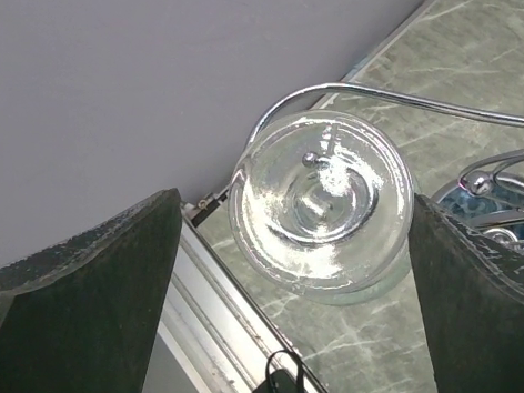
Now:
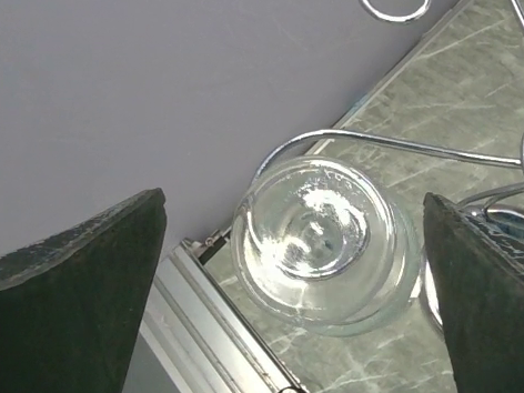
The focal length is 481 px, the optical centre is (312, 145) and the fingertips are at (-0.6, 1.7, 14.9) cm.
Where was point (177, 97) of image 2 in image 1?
[169, 51]
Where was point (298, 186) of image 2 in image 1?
[303, 143]
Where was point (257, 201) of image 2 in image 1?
[257, 160]
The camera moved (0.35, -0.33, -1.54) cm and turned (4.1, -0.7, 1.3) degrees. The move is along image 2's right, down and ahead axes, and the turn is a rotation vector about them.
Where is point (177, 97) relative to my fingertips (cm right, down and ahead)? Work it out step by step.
Same point in image 1: (169, 51)
Lens distortion: small
With the camera's turn undone = (169, 51) rotated by (-4.1, 0.7, -1.3) degrees = (175, 90)
Shift in y = 90 - 97 = -7 px, too small to triangulate
Depth by eye: about 37.6 cm
Right of the camera: about -10.7 cm
Down from the camera: about -3.8 cm
From the fingertips = (right, down, depth) - fingertips = (-10.7, -3.8, 37.6) - (-0.6, 1.7, 14.9) = (-10.1, -5.5, 22.7) cm
Is that point where the fingertips would close? no
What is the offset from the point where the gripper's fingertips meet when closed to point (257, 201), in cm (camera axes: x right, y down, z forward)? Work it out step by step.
Same point in image 1: (257, 160)
Lens distortion: small
With the camera's turn undone = (257, 160) rotated by (-4.1, 0.7, -1.3) degrees = (263, 196)
Shift in x = 263 - 257 = 6 px, too small to triangulate
Depth by eye: about 16.6 cm
Right of the camera = (x - centre x) * depth / focal length = (257 - 312) * 16.6 / 481 = -1.9 cm
Down from the camera = (y - centre y) * depth / focal length = (201 - 145) * 16.6 / 481 = 1.9 cm
From the fingertips = (right, down, depth) - fingertips = (-1.9, 1.9, 16.6) - (-0.6, 1.7, 14.9) = (-1.3, 0.2, 1.7) cm
Is that point where the fingertips would close? maybe
